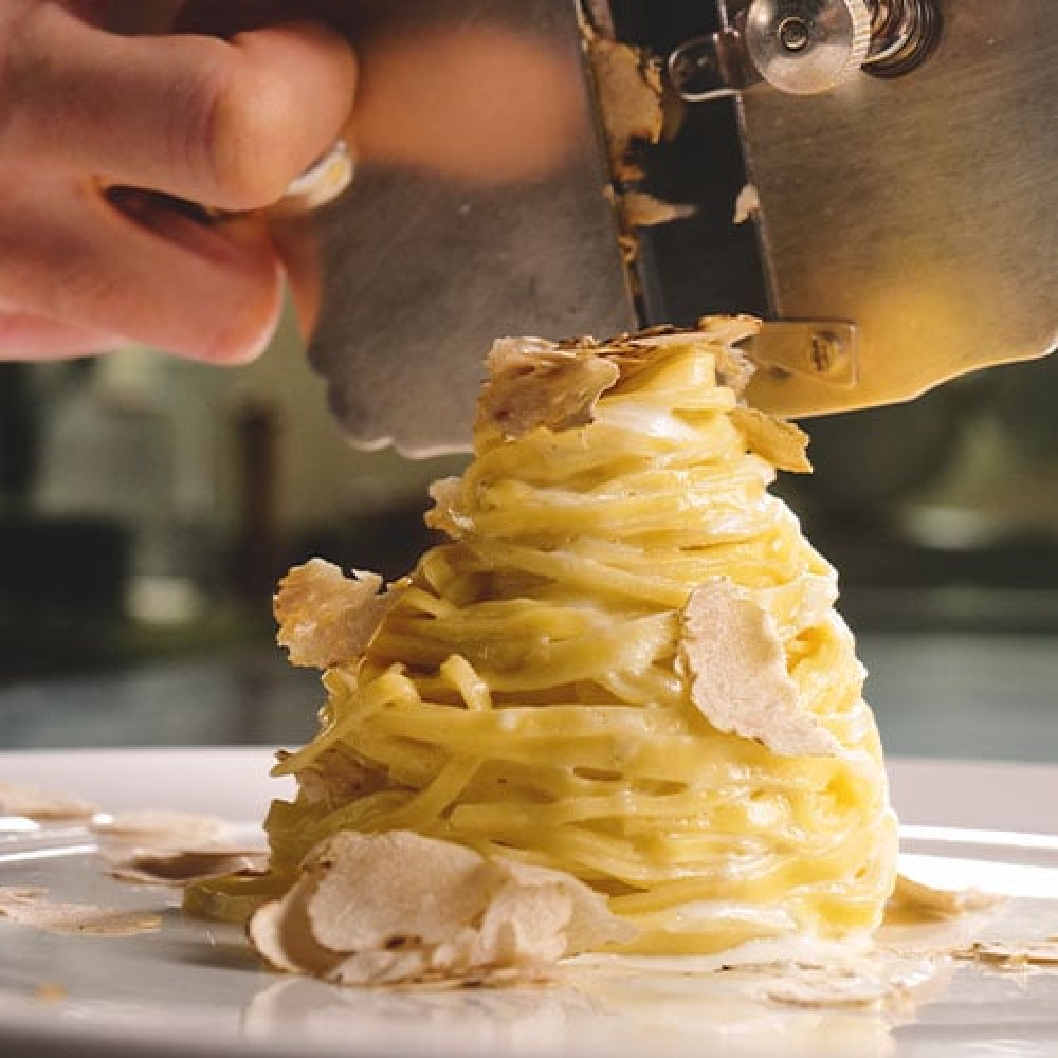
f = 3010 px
Does a 14 centimeters opening suffice to grasp the pasta at (612, 661) across its width? Reply YES or NO.
Answer:
YES.
Range to the pasta at (612, 661), in centimeters?
Answer:
40.9 centimeters.
